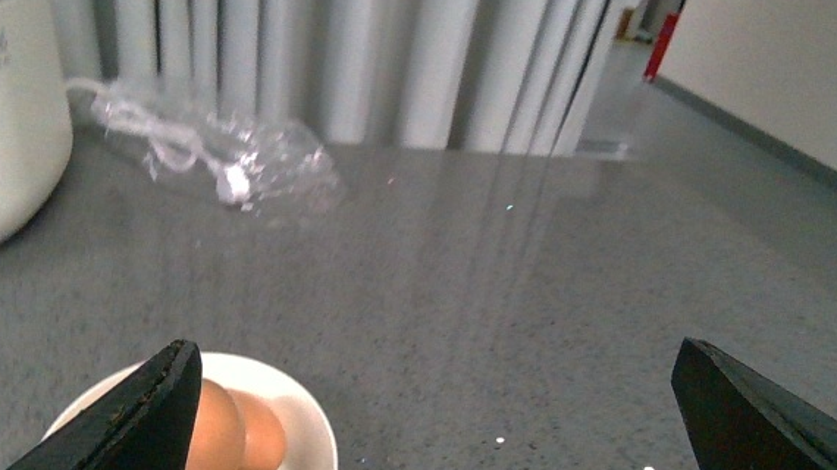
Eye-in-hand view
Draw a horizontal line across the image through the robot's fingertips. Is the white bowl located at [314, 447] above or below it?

below

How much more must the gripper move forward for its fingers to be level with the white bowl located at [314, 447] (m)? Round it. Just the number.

0.10

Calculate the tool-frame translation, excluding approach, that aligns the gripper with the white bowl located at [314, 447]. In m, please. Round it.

left 0.04, down 0.14

